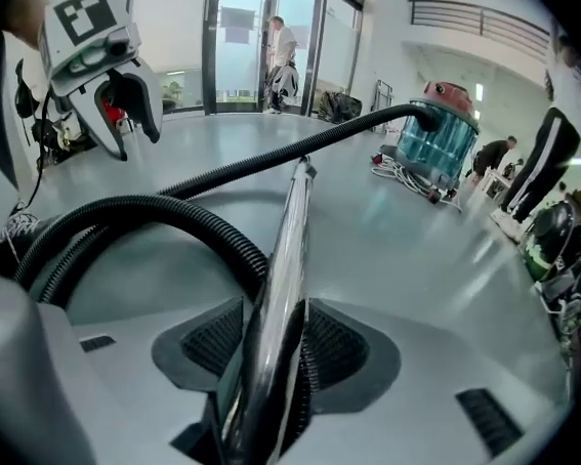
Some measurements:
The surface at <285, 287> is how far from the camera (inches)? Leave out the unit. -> 4.0
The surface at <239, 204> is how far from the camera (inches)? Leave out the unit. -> 10.6
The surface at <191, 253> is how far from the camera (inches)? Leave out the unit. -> 7.1
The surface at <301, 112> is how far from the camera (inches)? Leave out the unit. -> 89.2
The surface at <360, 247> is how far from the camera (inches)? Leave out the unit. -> 9.7
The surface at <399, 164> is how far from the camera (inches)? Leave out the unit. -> 21.7
